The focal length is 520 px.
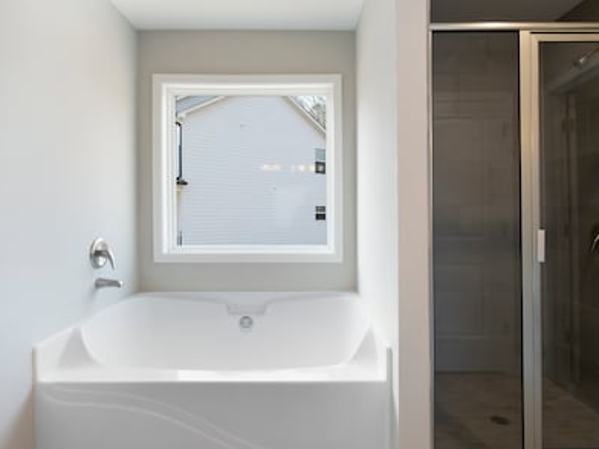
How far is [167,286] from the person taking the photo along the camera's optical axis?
3.59 meters

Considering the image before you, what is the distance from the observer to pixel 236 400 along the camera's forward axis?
2.14 metres

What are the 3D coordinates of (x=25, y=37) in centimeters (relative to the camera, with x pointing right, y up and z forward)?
(-111, 77, 218)

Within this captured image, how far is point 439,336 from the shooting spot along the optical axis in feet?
6.83

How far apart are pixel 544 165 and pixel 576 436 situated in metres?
1.12

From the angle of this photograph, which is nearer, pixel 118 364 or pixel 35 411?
pixel 35 411

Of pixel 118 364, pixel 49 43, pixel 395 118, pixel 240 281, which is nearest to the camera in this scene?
pixel 395 118

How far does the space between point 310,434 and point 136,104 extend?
2454mm

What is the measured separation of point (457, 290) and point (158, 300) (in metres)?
2.03

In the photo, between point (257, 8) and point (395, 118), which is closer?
point (395, 118)

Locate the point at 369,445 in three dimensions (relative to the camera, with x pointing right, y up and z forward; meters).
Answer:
(0.29, -0.92, 2.14)

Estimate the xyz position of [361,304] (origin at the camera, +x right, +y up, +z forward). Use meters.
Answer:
(0.38, -0.48, 3.10)

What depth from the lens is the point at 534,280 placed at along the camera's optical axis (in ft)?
6.72

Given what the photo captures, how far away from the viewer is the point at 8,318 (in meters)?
2.07

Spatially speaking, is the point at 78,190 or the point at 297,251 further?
the point at 297,251

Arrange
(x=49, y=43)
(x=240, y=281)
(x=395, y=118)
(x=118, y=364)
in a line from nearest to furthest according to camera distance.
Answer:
(x=395, y=118) < (x=49, y=43) < (x=118, y=364) < (x=240, y=281)

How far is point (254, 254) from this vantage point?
3.55 m

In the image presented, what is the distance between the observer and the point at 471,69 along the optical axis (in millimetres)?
2029

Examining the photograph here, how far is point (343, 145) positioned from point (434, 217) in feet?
5.01

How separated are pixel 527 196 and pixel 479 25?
719 millimetres

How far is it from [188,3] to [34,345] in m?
2.01

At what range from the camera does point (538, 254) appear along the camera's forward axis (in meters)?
2.05

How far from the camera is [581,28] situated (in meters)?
1.99
